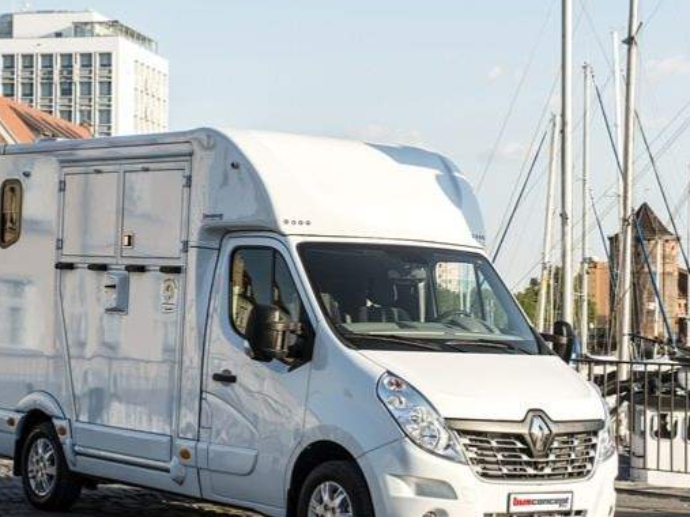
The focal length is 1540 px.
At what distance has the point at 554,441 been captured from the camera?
388 inches

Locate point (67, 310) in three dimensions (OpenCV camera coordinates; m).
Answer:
(-2.32, 0.44, 12.80)

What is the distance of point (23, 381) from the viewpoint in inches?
524

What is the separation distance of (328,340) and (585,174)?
37.0 meters

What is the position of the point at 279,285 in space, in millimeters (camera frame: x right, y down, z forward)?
(-458, 186, 10809)

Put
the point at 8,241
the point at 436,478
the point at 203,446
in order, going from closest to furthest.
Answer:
the point at 436,478, the point at 203,446, the point at 8,241

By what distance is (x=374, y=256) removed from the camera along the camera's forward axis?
35.9ft

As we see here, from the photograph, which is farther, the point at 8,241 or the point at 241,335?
the point at 8,241

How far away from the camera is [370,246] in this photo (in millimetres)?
11013

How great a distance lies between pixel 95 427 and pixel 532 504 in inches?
164

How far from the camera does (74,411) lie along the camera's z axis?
499 inches

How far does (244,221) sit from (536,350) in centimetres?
227

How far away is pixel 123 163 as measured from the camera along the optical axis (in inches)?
485

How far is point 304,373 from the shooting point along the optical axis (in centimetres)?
1034

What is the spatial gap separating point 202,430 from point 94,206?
2.37m

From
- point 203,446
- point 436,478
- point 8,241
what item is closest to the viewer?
point 436,478

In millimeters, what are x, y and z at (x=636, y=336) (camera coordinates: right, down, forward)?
(5878, 1583, 31444)

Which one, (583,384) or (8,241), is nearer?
(583,384)

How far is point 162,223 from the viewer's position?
11.9 m

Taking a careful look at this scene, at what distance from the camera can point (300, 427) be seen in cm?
1025

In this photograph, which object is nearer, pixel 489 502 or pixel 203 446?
pixel 489 502

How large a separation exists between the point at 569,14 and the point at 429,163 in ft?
89.4

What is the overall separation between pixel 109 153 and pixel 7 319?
81.3 inches
